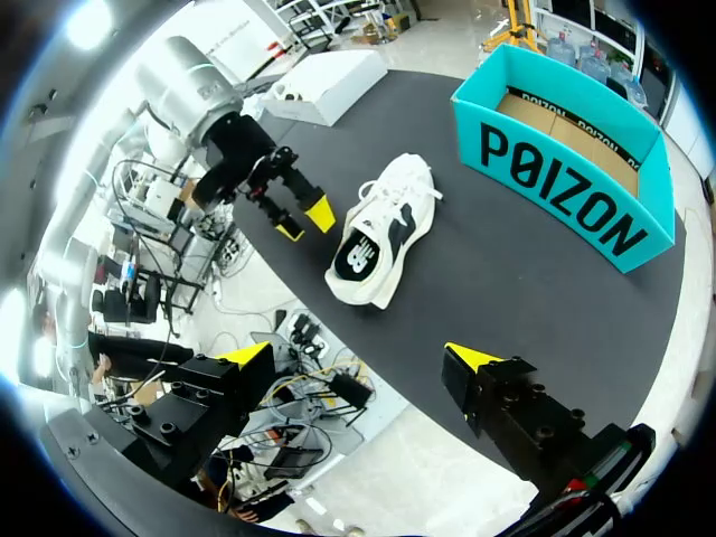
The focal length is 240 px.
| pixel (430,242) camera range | 39 centimetres |
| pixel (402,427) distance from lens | 94 centimetres |
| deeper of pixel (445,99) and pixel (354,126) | pixel (354,126) |
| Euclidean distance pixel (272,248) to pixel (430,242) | 37 centimetres |
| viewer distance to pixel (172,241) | 158 centimetres |
